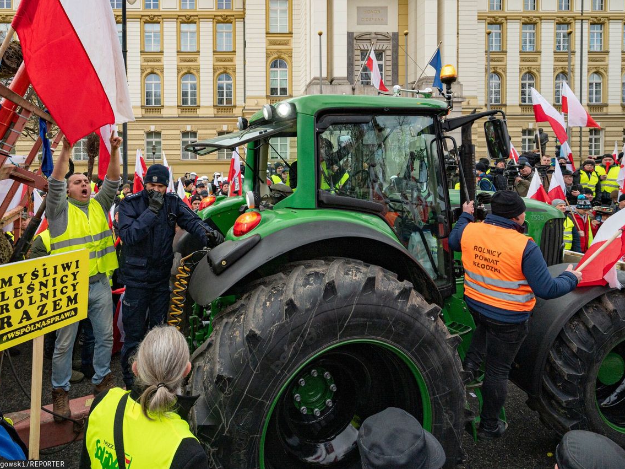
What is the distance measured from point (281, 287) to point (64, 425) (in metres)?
2.24

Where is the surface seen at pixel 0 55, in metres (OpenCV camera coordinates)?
(-1.67, -0.96, 2.48)

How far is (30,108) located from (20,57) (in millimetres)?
1644

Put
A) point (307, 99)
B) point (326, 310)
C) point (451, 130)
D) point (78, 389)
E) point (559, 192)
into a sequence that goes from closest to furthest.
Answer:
point (326, 310)
point (307, 99)
point (451, 130)
point (78, 389)
point (559, 192)

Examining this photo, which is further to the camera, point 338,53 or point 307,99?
point 338,53

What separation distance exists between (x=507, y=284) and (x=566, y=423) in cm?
101

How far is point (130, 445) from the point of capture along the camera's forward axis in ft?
5.77

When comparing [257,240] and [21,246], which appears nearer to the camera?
[257,240]

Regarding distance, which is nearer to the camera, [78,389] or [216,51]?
[78,389]

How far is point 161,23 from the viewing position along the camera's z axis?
3668cm

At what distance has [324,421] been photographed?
296 centimetres

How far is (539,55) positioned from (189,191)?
34493 mm

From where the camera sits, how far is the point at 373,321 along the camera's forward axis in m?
2.59

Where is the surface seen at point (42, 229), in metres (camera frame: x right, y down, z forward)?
(-3.01, -0.06, 5.15)

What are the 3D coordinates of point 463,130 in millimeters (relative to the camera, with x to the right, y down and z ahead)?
(1133, -778, 3551)

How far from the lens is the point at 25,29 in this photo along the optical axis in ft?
8.80

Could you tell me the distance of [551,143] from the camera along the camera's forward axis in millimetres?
33630

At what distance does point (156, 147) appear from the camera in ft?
120

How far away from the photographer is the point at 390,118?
3.31 meters

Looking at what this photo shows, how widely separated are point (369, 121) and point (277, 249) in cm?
121

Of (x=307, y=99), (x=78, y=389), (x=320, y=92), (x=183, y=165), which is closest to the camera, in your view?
(x=307, y=99)

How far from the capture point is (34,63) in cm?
268

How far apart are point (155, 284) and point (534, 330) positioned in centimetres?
305
